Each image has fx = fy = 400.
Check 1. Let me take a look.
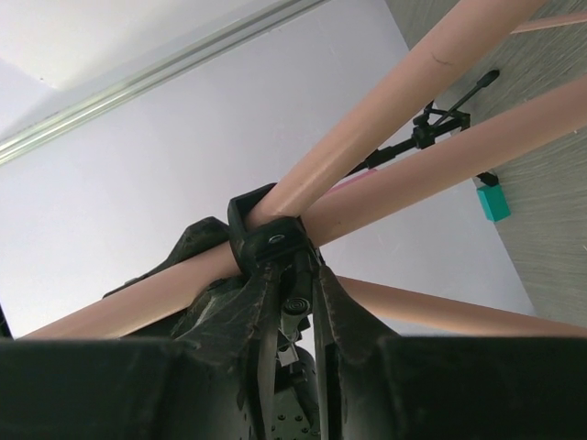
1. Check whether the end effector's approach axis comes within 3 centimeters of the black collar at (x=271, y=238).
yes
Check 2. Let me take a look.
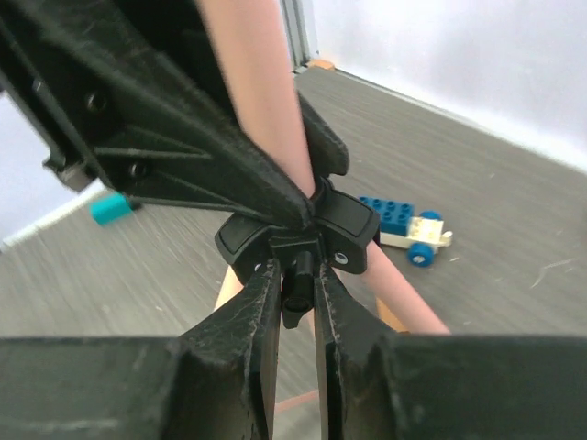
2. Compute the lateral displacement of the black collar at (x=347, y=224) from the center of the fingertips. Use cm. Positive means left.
-1.8
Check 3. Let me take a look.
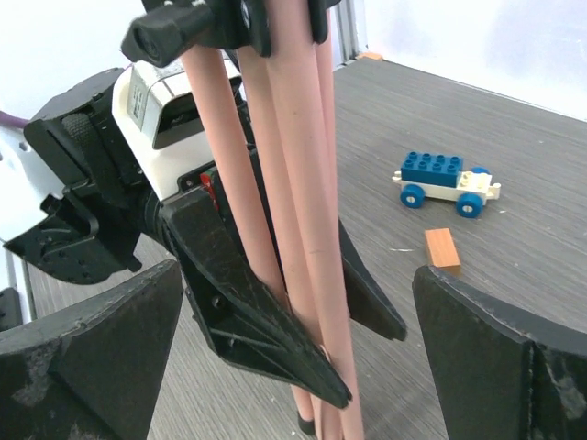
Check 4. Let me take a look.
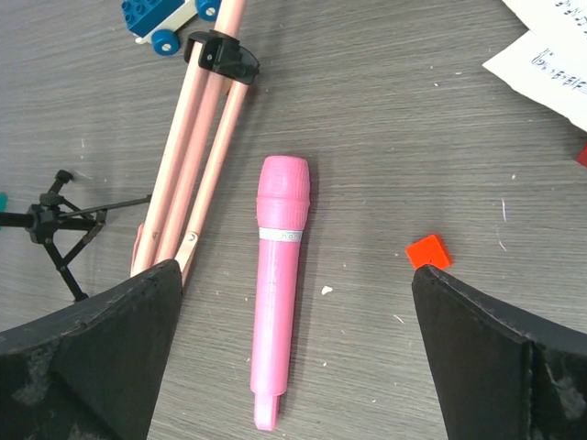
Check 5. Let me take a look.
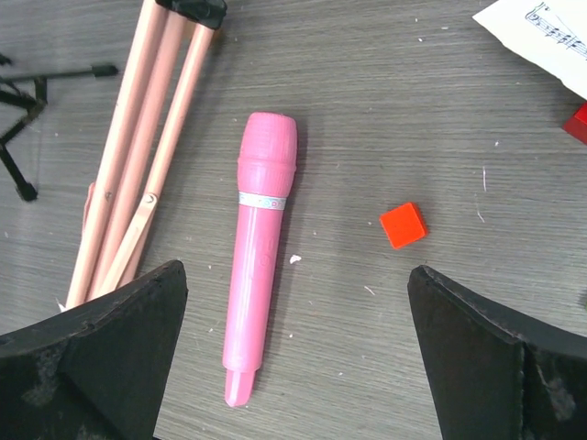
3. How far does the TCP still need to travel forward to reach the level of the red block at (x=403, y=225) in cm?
9.0
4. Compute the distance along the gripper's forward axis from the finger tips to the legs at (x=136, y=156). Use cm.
15.9
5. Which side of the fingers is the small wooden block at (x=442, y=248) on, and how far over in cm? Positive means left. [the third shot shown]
-14.0
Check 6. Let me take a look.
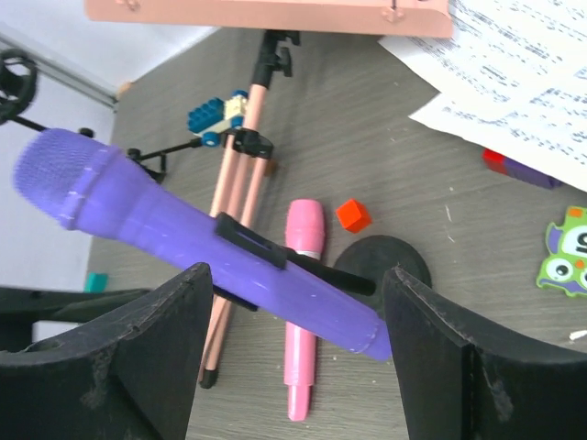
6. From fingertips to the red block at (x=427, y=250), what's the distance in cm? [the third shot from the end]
16.3
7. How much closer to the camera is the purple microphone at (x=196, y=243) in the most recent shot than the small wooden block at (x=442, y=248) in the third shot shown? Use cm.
18.3
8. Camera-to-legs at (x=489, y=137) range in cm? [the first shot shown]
15.0
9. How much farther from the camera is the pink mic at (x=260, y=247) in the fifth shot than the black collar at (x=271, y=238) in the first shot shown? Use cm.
15.9
